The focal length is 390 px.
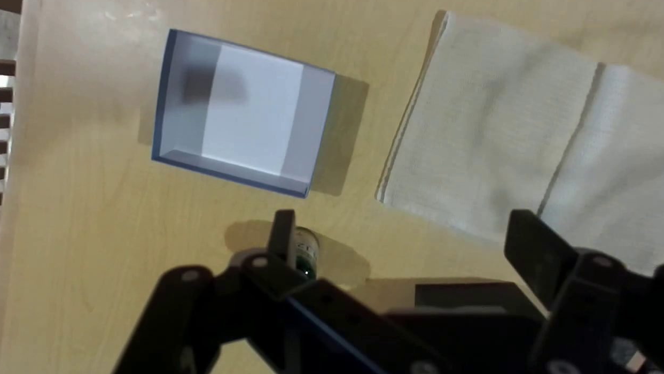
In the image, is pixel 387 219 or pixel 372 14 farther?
pixel 387 219

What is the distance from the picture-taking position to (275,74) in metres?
0.41

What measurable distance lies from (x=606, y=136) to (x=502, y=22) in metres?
0.17

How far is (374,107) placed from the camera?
0.42 m

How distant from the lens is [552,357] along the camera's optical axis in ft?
0.24

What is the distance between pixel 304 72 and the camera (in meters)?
0.41

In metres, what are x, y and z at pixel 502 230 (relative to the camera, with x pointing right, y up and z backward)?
(0.195, -0.050, -0.449)

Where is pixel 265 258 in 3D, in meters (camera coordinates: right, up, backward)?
(-0.020, -0.021, -0.116)

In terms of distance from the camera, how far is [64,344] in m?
0.50

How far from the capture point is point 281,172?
437 mm

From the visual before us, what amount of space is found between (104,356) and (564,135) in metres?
0.61

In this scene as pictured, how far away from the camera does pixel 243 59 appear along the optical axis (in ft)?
1.33

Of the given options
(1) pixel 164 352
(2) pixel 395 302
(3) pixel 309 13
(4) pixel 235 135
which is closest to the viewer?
(1) pixel 164 352

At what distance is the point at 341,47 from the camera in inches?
15.92

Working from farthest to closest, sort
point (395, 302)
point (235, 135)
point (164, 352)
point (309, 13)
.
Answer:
point (395, 302)
point (235, 135)
point (309, 13)
point (164, 352)

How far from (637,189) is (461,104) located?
219 millimetres

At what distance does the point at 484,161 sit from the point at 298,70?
22.2 centimetres

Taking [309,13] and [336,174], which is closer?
[309,13]

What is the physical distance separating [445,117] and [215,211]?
277 mm

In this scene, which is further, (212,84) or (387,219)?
(387,219)

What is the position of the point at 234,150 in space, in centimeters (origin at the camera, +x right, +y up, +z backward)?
(-10.8, 4.0, -43.0)

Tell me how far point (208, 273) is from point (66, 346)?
530 millimetres

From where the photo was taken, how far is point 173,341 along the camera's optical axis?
8.3 cm
